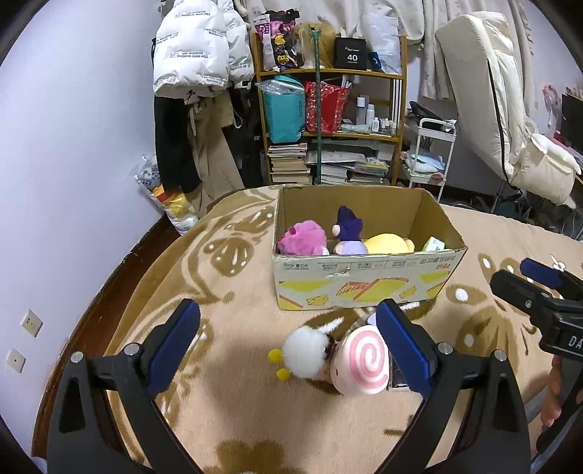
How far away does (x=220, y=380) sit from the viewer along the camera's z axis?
0.229m

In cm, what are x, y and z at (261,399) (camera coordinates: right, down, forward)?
(-3.1, 18.8, 21.1)

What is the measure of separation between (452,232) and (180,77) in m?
0.801

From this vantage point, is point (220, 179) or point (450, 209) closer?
point (450, 209)

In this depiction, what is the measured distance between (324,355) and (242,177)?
107.1 centimetres

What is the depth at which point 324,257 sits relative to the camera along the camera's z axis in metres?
0.221

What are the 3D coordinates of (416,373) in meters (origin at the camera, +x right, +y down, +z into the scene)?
(0.047, 0.050, 0.062)

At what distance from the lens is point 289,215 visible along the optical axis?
1.191ft

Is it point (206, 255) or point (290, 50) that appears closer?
point (206, 255)

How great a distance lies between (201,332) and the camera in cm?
28.4

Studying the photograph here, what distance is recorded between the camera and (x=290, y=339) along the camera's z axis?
0.749ft

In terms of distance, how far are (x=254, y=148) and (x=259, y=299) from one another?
1.002 m

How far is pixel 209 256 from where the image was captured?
1.357 feet

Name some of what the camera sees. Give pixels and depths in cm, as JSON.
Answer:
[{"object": "purple plush", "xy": [347, 233], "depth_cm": 27.9}, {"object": "pink plush", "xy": [302, 238], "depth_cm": 23.8}, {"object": "open cardboard box", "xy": [364, 284], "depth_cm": 25.5}, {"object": "yellow plush", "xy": [388, 244], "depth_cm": 31.5}, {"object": "pale green pack", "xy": [433, 245], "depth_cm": 26.9}, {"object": "white fluffy toy", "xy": [306, 351], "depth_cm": 21.4}]

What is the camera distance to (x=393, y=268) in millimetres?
235

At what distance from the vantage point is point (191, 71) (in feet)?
1.736

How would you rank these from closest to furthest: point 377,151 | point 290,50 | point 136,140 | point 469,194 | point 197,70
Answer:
point 197,70
point 290,50
point 136,140
point 377,151
point 469,194

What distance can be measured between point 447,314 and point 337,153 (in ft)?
3.245
